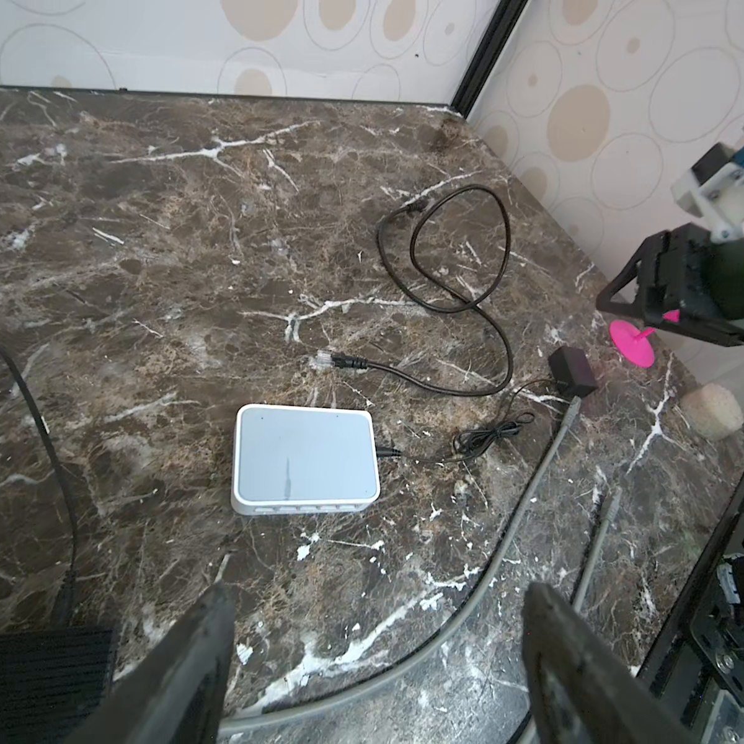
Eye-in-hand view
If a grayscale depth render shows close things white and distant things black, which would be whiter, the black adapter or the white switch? The white switch
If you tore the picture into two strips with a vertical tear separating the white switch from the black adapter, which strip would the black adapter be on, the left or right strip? Right
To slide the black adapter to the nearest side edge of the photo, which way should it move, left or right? Right
